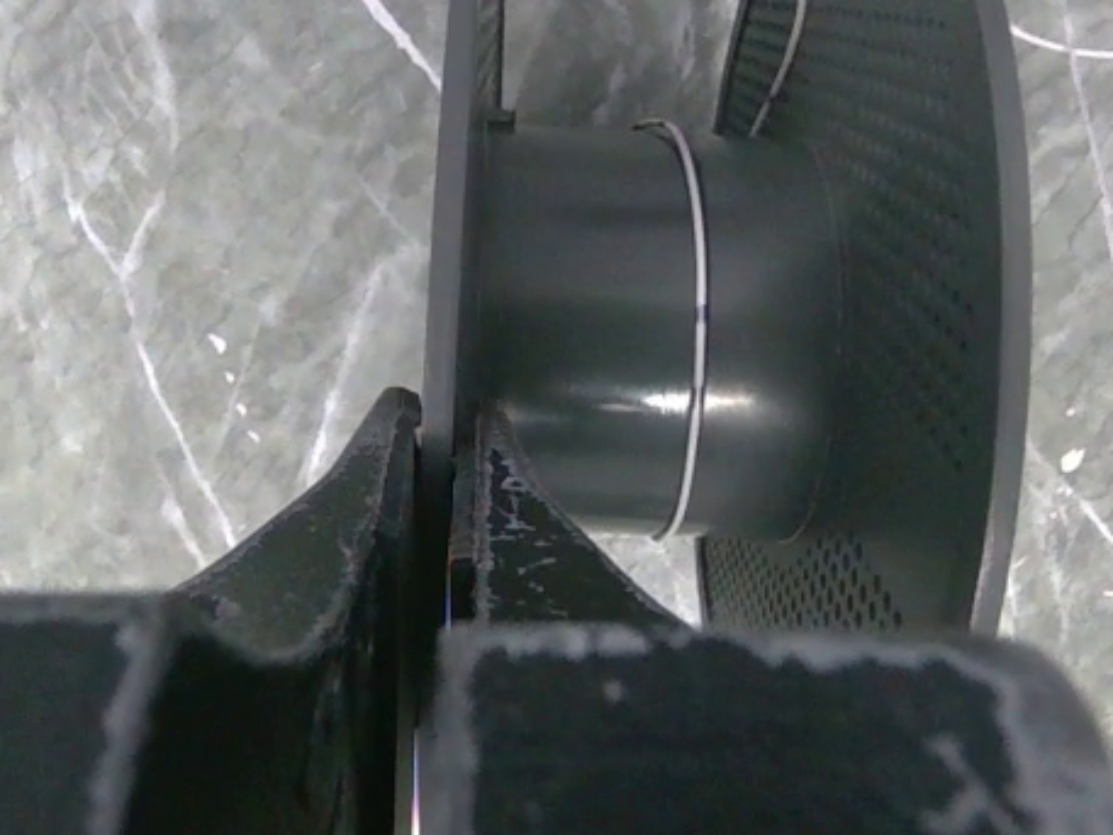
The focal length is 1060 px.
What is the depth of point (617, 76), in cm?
30.7
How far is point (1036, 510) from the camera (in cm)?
32.5
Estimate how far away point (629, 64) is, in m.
0.306
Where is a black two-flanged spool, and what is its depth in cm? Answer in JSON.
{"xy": [836, 210], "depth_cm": 18.1}
